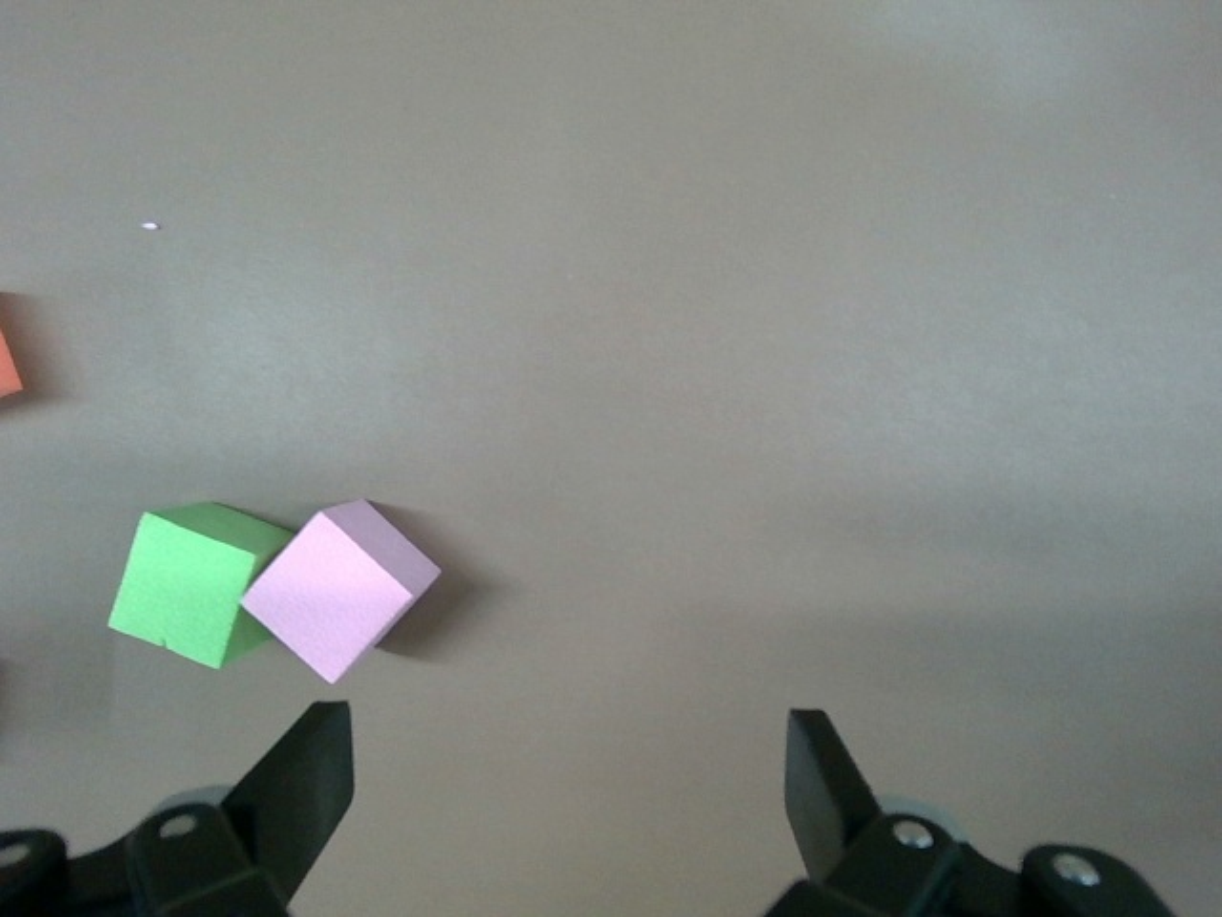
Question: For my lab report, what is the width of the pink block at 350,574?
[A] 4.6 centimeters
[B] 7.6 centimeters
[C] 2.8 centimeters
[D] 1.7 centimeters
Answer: [B] 7.6 centimeters

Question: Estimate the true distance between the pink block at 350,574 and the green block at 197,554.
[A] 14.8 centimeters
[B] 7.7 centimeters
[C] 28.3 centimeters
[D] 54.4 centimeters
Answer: [B] 7.7 centimeters

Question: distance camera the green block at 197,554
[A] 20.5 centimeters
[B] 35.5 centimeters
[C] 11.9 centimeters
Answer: [B] 35.5 centimeters

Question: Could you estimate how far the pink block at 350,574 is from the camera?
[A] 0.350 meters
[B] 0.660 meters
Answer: [A] 0.350 meters

